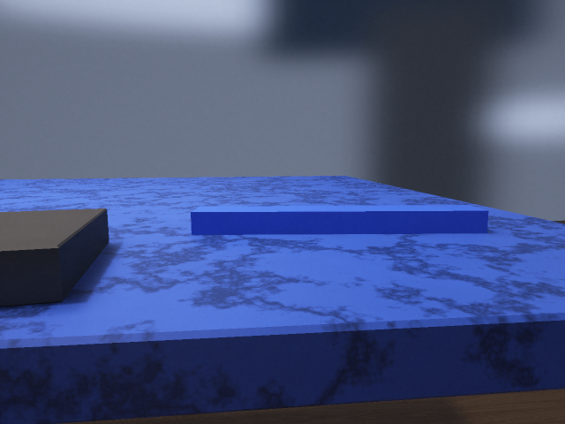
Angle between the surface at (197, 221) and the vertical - 0 degrees
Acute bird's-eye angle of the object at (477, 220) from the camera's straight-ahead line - 90 degrees
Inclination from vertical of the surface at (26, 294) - 0 degrees
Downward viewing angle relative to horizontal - 8 degrees
